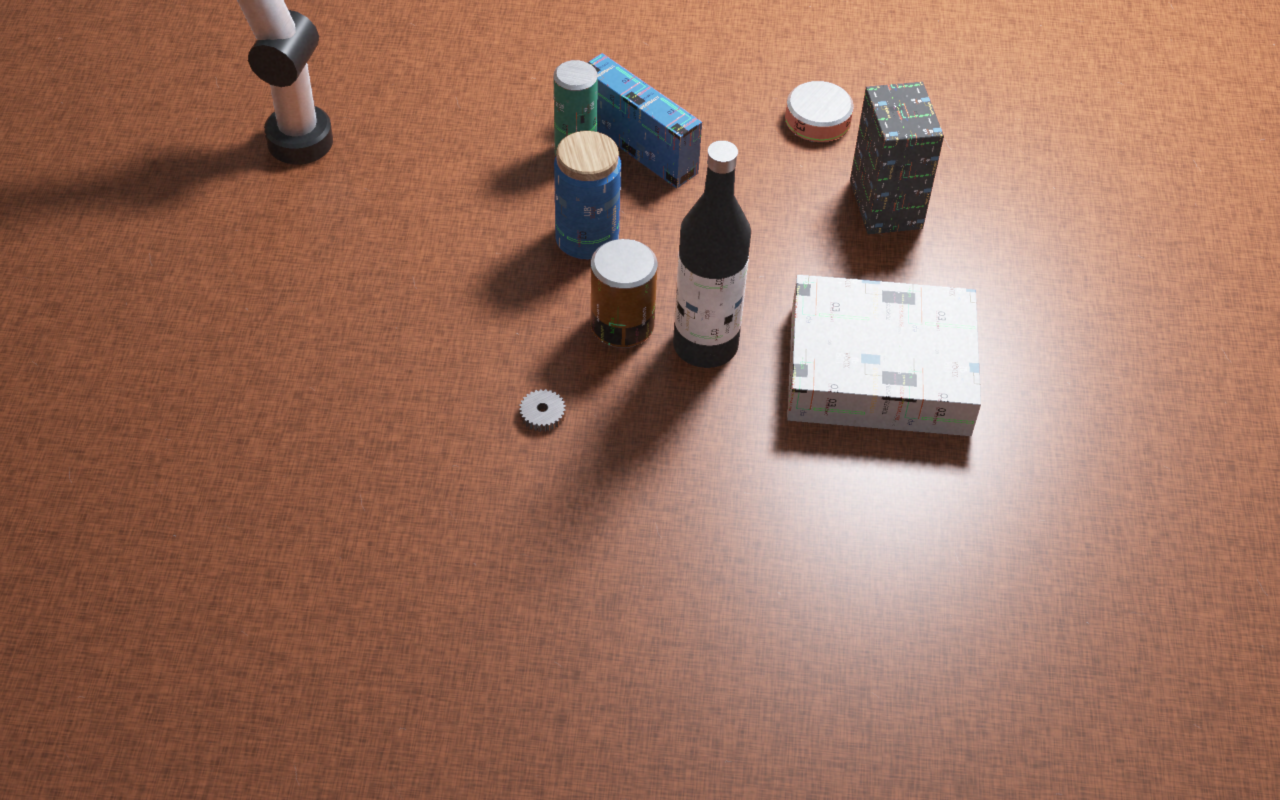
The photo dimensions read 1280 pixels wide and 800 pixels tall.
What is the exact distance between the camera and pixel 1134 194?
2128 mm

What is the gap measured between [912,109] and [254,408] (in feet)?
2.721

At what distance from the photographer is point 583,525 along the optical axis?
1.798 meters

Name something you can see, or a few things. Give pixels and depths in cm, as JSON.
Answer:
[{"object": "jar", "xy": [586, 193], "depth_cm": 194.1}]

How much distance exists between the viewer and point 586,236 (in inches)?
78.59

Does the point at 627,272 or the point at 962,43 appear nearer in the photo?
the point at 627,272

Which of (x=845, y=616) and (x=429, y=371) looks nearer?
(x=845, y=616)

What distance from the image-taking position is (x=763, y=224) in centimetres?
207.9

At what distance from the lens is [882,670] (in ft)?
5.578

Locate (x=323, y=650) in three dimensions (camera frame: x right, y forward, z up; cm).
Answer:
(-31.6, 169.7, -25.0)

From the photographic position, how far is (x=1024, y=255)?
6.753 feet

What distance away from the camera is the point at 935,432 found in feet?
6.184

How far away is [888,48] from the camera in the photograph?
2.289 meters

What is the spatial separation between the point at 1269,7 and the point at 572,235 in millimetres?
1081

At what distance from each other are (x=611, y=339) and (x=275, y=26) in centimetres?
53.7

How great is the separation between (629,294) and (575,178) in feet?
0.520

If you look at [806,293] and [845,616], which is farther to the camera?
[806,293]

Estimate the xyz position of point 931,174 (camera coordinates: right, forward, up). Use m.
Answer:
(0.344, 2.007, 0.266)
